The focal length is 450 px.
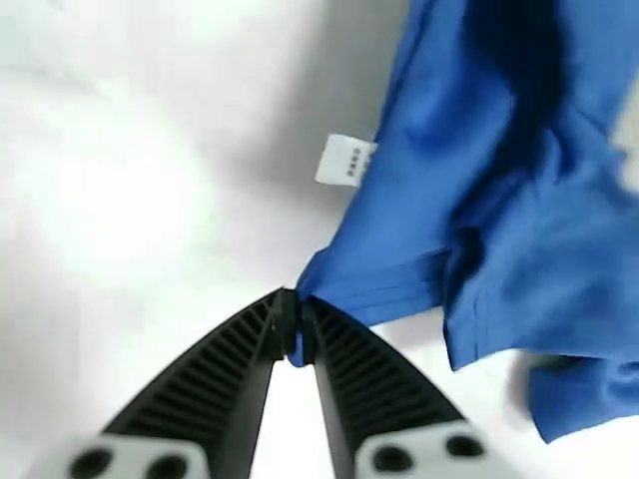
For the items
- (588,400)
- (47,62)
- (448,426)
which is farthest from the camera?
(588,400)

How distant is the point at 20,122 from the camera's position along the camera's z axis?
0.602 feet

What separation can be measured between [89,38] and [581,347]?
0.794 feet

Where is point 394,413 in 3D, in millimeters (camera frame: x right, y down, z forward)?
(15, 33, 87)

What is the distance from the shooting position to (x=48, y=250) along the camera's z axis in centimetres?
21.3

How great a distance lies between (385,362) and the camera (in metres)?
0.102

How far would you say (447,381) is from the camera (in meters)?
0.247

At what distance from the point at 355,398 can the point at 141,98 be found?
14.8 centimetres

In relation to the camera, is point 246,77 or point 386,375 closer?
point 386,375

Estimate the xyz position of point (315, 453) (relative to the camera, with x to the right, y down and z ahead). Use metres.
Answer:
(-0.002, 0.126, 0.268)

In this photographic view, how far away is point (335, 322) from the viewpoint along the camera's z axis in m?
0.122

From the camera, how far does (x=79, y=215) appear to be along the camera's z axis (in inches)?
8.04

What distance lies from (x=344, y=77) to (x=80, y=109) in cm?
10.7

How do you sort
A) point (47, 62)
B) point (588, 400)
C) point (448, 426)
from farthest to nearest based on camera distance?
point (588, 400), point (47, 62), point (448, 426)

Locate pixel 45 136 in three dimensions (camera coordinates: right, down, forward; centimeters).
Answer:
(-11.2, -4.3, 18.6)

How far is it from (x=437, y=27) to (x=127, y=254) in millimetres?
165

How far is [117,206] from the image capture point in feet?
0.665

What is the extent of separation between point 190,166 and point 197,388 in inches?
4.87

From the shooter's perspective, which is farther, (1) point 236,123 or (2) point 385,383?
(1) point 236,123

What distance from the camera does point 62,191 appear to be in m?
0.198

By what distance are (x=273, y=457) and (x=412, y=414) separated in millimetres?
211

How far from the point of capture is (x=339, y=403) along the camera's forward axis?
92mm

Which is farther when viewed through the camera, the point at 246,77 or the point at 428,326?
the point at 428,326
